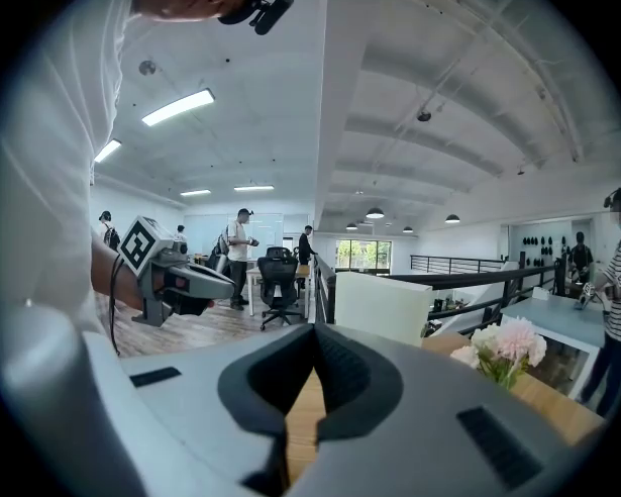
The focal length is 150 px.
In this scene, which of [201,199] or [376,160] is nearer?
[376,160]

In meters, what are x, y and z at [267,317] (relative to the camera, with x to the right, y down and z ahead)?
(-0.704, 1.114, 2.290)

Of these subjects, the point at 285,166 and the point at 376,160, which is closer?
the point at 376,160

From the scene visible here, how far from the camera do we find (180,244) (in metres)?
0.22

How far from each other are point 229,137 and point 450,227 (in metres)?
8.33

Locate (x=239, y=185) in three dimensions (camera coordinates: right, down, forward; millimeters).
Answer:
(-2680, -2387, 5265)

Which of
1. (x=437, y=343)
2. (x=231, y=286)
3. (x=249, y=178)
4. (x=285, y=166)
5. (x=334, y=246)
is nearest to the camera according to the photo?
(x=231, y=286)

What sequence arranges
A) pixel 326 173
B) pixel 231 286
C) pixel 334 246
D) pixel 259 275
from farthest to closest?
1. pixel 334 246
2. pixel 259 275
3. pixel 326 173
4. pixel 231 286

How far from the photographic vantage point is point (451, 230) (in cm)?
498.0

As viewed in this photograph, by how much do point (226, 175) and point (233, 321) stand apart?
488.4 centimetres

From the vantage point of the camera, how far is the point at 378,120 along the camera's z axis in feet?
7.80

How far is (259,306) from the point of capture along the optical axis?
9.023 ft

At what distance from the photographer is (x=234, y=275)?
2857 millimetres

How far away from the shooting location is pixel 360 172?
4081 millimetres

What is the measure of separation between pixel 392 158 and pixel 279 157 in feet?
10.35

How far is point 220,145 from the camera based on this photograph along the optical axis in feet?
10.39

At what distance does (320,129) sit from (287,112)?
2.10m

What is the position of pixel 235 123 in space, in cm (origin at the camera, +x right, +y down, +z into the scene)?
(-158.9, -262.7, 250.9)

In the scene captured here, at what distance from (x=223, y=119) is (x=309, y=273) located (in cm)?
350.3

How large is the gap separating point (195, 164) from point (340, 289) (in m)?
5.63

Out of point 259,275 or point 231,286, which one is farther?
point 259,275

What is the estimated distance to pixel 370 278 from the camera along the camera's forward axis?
0.35 meters

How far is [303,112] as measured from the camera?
235.9 cm
